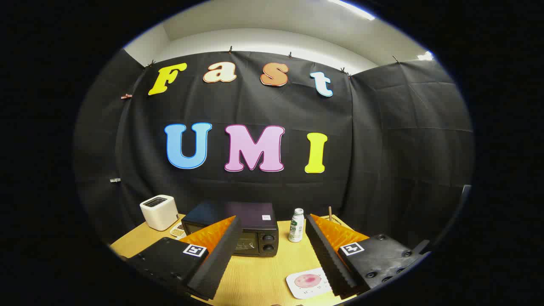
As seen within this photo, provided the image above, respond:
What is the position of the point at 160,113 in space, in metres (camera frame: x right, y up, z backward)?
(-0.789, 0.354, -0.665)

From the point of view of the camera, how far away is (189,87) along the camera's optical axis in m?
0.712

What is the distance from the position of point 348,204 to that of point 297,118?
2.893ft

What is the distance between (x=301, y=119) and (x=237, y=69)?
2.109ft

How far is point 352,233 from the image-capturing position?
8.7 cm

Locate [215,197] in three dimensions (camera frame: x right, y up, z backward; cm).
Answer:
(-36.8, -27.5, -76.6)

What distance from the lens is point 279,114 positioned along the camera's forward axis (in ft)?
2.836

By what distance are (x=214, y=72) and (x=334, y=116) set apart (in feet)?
3.250

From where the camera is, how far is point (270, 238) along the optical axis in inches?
14.06

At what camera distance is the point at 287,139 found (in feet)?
2.876

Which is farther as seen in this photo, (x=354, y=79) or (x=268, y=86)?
(x=354, y=79)

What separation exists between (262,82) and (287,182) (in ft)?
2.649

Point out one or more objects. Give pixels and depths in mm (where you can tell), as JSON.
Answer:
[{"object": "toaster oven", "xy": [248, 240], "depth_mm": 363}, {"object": "white square plate", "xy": [307, 283]}, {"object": "thin brown stick", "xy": [330, 213], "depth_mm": 590}, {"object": "small plate", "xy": [177, 230], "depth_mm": 437}, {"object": "table", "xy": [263, 272]}, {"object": "white toaster", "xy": [159, 211]}]

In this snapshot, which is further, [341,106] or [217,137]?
[341,106]

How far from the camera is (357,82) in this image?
37.96 inches

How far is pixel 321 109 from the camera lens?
0.942 meters

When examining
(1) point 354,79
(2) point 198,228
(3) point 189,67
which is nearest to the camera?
(2) point 198,228
